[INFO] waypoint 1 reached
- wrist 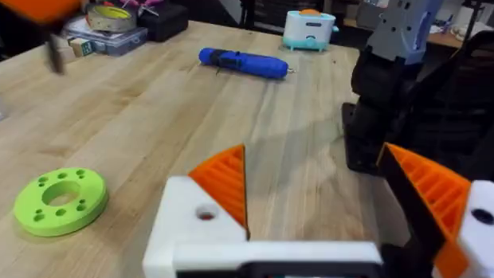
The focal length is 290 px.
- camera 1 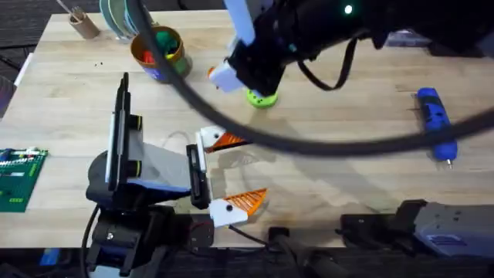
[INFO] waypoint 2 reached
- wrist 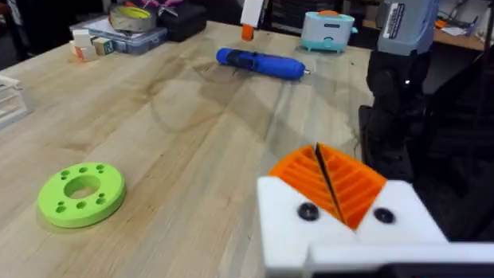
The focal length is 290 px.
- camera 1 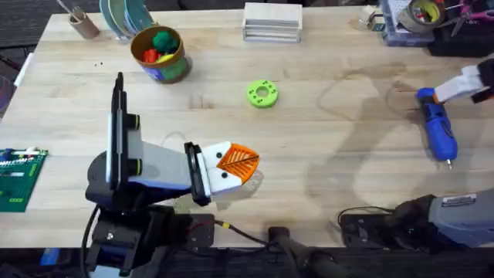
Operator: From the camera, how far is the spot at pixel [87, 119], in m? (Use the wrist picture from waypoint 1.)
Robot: The spot at pixel [87, 119] sits about 0.467 meters away.
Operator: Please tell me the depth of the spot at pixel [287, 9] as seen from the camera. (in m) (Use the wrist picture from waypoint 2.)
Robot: Roughly 1.825 meters from the viewpoint.
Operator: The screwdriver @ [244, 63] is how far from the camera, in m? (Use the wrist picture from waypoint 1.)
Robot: The depth is 0.648 meters.
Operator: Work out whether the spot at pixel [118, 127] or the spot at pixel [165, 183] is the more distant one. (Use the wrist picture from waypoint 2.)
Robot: The spot at pixel [118, 127] sits farther back.
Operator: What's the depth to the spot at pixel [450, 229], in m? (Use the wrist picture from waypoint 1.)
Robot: Around 0.141 meters.
